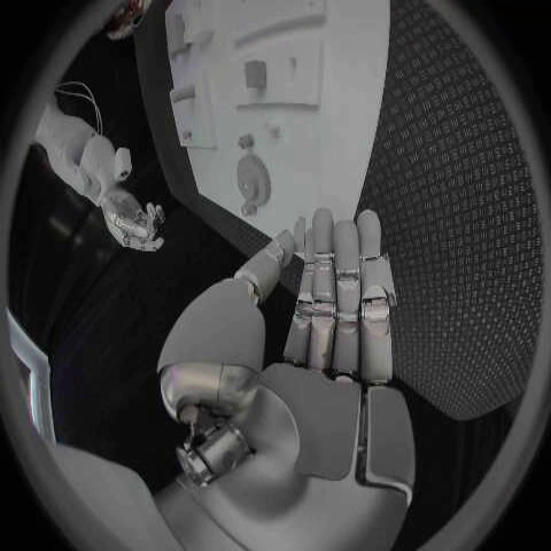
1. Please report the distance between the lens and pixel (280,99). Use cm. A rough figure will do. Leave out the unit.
12
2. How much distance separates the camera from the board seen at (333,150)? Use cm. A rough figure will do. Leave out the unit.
13
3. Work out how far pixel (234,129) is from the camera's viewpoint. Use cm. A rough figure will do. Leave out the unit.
18
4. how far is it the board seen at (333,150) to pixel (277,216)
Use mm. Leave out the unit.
119
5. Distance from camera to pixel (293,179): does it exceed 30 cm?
no
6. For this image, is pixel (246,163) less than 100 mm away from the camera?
no
